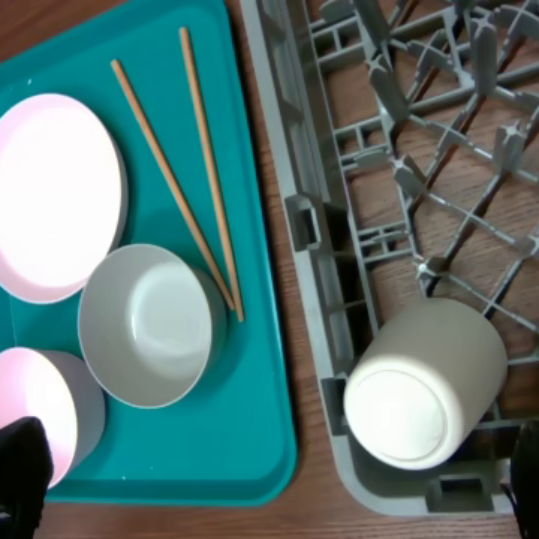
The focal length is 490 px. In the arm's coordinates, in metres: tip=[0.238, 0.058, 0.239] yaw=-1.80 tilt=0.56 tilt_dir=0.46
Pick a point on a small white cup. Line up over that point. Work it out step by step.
Small white cup: pixel (425, 397)
Spot straight below the gripper: (394, 339)
Gap right in the image ~ 0.015 m
Gap up in the image ~ -0.022 m
Image right, in the arm's axes = (cos(yaw), sin(yaw)) = (cos(-1.80), sin(-1.80)) = (-0.227, -0.974)
Image up, in the arm's axes = (-sin(yaw), cos(yaw)) = (0.974, -0.227)
Move = gap right * image right + gap up * image up = 0.015 * (-0.227, -0.974) + (-0.022) * (0.974, -0.227) = (-0.025, -0.010) m
Target = tip + move = (0.238, 0.058) + (-0.025, -0.010) = (0.213, 0.048) m
Length of the move = sqrt((-0.025)**2 + (-0.010)**2) = 0.027 m
Lined up before the move (within 0.02 m)? 0.027 >= 0.02, so no
